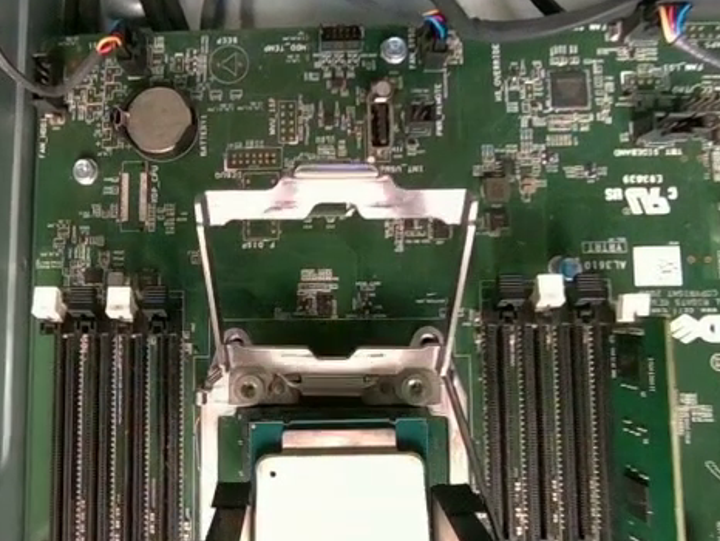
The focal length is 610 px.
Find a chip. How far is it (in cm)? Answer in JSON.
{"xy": [569, 82], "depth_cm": 18.1}
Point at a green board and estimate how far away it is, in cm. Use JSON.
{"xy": [524, 122], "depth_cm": 18.1}
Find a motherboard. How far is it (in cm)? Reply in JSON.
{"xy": [566, 214], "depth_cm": 17.8}
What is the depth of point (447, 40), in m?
0.182
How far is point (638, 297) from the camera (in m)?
0.154
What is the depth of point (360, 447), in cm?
15.0
